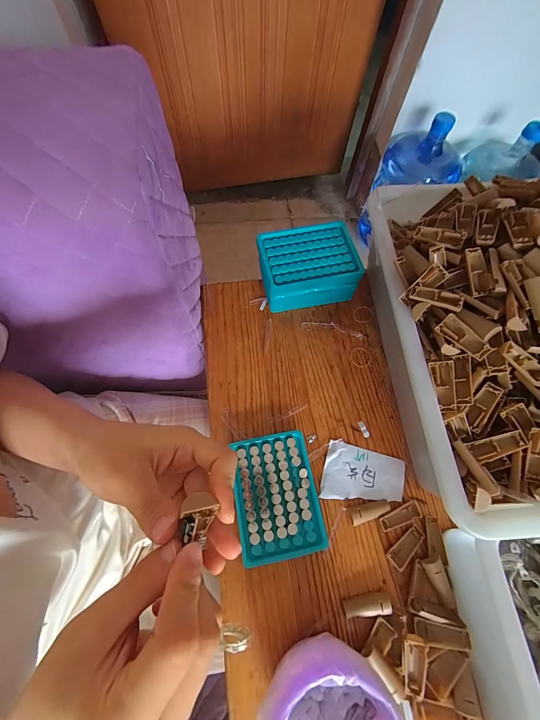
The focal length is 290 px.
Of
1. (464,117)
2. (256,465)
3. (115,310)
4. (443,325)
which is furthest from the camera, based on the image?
(464,117)

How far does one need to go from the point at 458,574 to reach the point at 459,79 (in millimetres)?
1093

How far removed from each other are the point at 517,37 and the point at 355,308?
84.6cm

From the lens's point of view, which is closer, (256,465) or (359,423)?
(256,465)

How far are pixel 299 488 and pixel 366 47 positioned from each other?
1221mm

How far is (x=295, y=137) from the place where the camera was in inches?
42.67

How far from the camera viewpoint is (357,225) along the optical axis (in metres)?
1.141

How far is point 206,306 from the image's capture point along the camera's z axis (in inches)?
17.82

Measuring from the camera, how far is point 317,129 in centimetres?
108.2

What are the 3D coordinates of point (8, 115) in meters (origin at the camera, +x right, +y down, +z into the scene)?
(-0.209, -0.195, 0.232)

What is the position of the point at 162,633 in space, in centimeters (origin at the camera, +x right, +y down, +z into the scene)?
(-4.4, 11.1, 11.9)

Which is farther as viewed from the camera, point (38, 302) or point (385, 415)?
point (385, 415)

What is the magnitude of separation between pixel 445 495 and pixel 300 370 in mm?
224

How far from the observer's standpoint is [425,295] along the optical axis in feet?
0.988

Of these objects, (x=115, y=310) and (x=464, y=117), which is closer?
(x=115, y=310)

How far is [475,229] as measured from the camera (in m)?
0.304

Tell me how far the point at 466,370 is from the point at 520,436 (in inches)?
2.88

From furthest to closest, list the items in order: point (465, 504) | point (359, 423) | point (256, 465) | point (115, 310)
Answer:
point (359, 423)
point (256, 465)
point (115, 310)
point (465, 504)

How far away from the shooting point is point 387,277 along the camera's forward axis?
1.129 feet

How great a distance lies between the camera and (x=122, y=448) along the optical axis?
180 mm

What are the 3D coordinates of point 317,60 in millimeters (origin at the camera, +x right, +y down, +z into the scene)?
(139, -879, 852)

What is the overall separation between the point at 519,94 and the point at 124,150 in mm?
1126

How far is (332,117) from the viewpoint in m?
1.061
